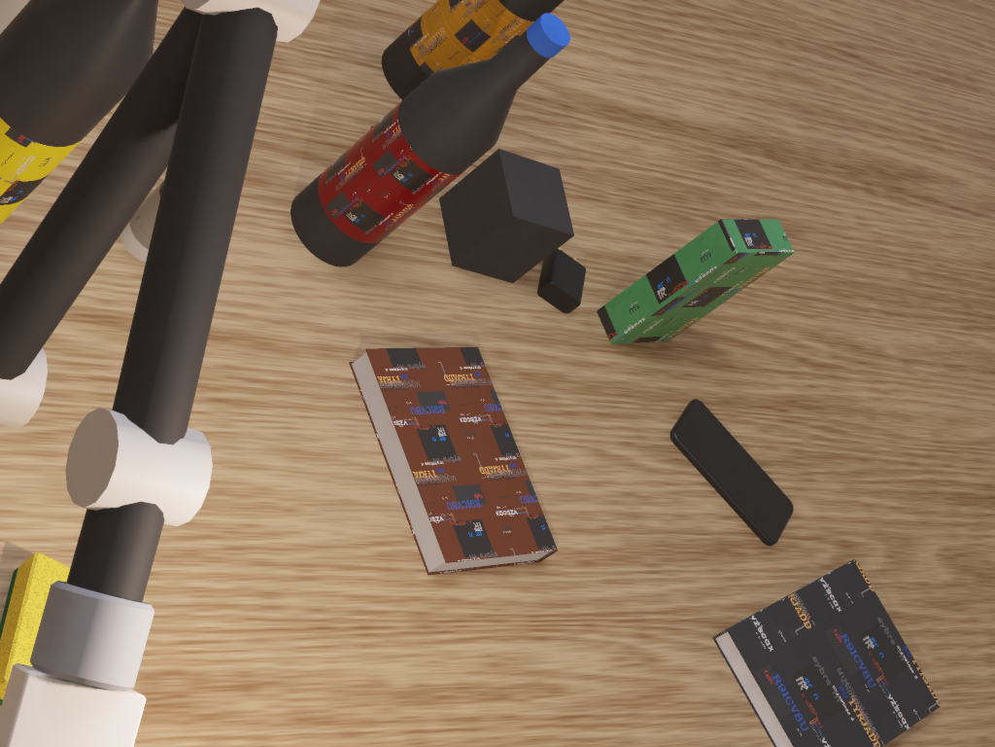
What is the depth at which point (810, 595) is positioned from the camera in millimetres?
2081

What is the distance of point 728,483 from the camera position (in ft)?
6.891

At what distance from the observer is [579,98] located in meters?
2.265

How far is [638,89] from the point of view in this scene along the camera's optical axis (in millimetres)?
2346

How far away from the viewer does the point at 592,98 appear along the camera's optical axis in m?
2.280

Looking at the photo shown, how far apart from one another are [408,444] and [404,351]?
0.302 feet

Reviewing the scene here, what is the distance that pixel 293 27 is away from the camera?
122.1 cm

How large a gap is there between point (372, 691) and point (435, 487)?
19.3 centimetres

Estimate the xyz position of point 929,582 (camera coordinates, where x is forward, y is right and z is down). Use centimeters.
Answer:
(225.5, 43.3, 20.9)

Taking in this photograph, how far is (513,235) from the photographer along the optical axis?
197.6 cm

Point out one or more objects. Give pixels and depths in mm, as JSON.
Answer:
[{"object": "box", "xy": [695, 280], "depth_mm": 2028}, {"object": "phone", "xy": [732, 472], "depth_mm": 2113}]

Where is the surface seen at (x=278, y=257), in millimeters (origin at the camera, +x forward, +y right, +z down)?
(1860, -181, -96)

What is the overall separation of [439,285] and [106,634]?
0.832 meters

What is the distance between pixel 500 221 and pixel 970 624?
0.682 metres

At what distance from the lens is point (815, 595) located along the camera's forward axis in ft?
6.844

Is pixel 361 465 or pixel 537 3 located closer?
pixel 361 465

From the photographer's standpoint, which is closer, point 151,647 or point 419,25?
point 151,647

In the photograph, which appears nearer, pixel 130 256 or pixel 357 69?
pixel 130 256
